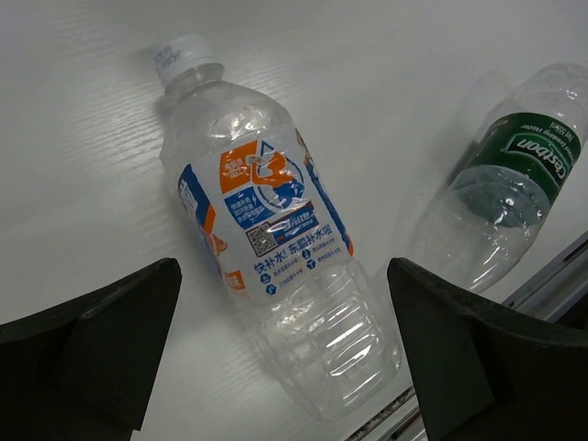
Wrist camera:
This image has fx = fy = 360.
**in the picture how much farther away the surface at (216, 141) is than the surface at (54, 320)**
about 7.1 centimeters

**distance from camera to the surface at (186, 277)?**
about 20.3 centimeters

**If I'm looking through this camera, how far away is the surface at (277, 91)?**
about 23.3 centimeters

**Can you measure the surface at (83, 351) to the surface at (186, 277)?**
about 11.8 centimeters

**Need depth of the surface at (379, 332) from the camera.**
about 17.6 centimeters

**Is distance camera to the surface at (83, 351) smaller than 20 centimeters? Answer yes or no.**
yes

